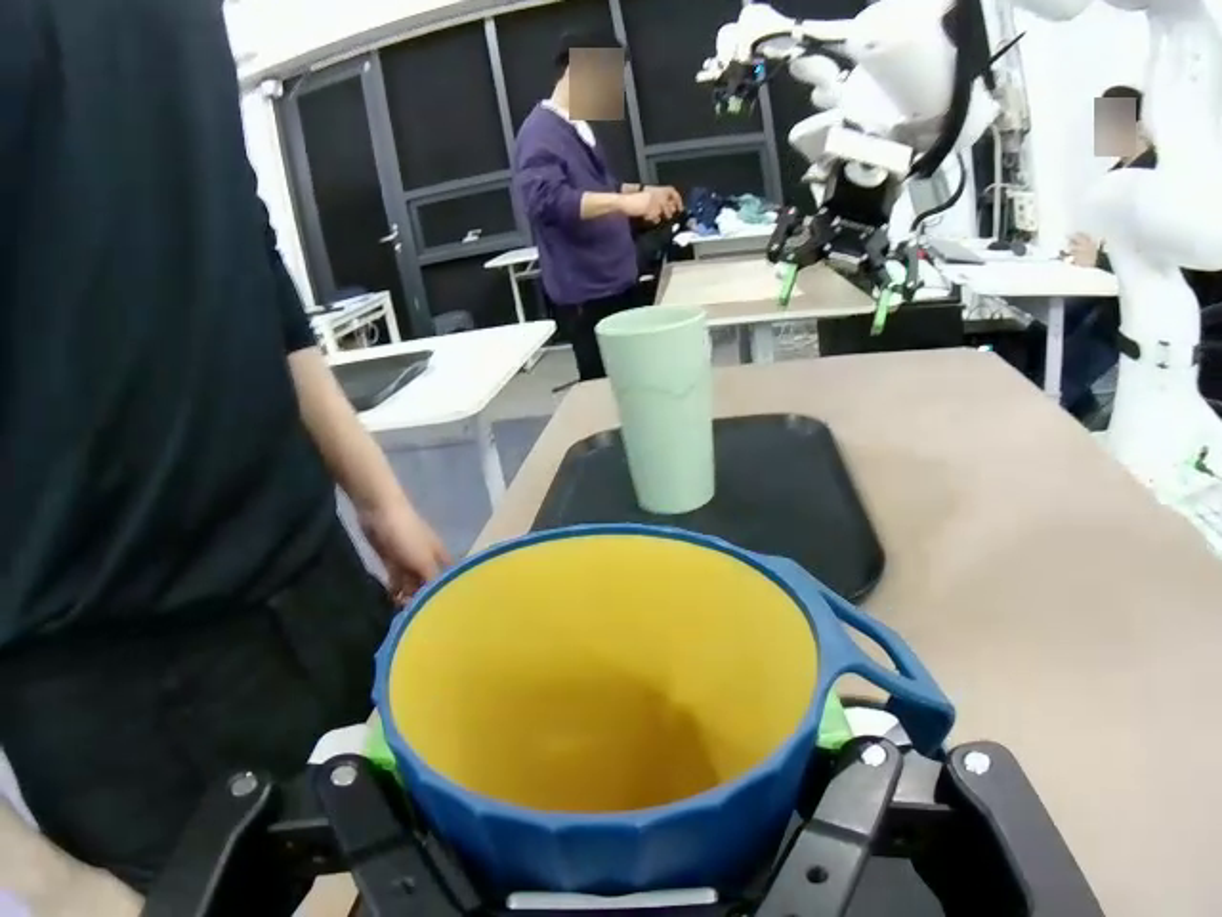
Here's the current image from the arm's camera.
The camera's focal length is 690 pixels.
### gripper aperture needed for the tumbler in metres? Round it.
0.08

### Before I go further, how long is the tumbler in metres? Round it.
0.18

